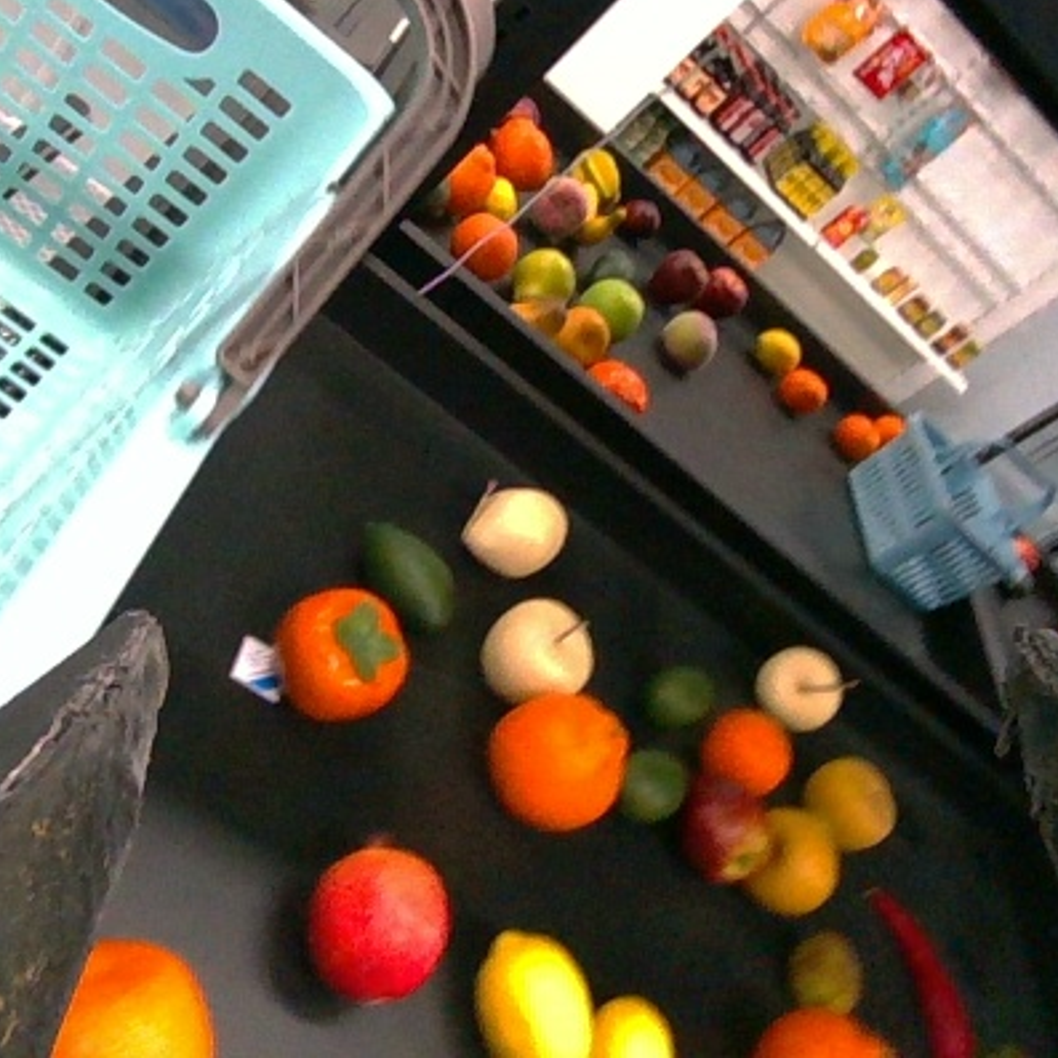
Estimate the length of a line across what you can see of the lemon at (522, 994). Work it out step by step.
Physical span ≈ 7.0 cm
Edges: (475, 994), (590, 994)
Span in the image = 590 − 475 = 115 px
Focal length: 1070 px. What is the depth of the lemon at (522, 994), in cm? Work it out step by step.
Depth = focal length × physical span ÷ span in the image = 1070 × 7.0 ÷ 115 = 65.1 cm
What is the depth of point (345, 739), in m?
0.706
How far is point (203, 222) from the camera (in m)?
0.498
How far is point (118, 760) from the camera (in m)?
0.090
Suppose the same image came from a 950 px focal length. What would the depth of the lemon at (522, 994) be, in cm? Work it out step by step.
Depth = focal length × physical span ÷ span in the image = 950 × 7.0 ÷ 115 = 57.8 cm
